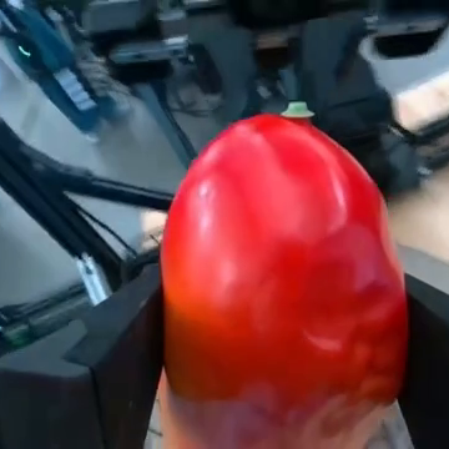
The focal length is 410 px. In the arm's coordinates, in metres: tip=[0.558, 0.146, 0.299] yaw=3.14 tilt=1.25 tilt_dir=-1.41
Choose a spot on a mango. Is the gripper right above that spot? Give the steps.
Mango: at (284, 250)
Spot straight below the gripper: (266, 292)
Gap right in the image ≈ 0.014 m
Gap up in the image ≈ -0.016 m, ignoring height (the point only appears above the landing spot because of the viewpoint)
Image right, in the arm's axes = (cos(yaw), sin(yaw)) = (cos(3.14), sin(3.14)) = (-1.000, 0.002)
Image up, in the arm's axes = (-sin(yaw), cos(yaw)) = (-0.002, -1.000)
Move = gap right · image right + gap up · image up = 0.014 · (-1.000, 0.002) + (-0.016) · (-0.002, -1.000) = (-0.014, 0.016) m
Target = tip + move = (0.558, 0.146) + (-0.014, 0.016) = (0.544, 0.162) m
Distance to move = √((-0.014)² + 0.016²) = 0.021 m
Lined up (within 0.02 m)? 0.021 ≥ 0.02, so no
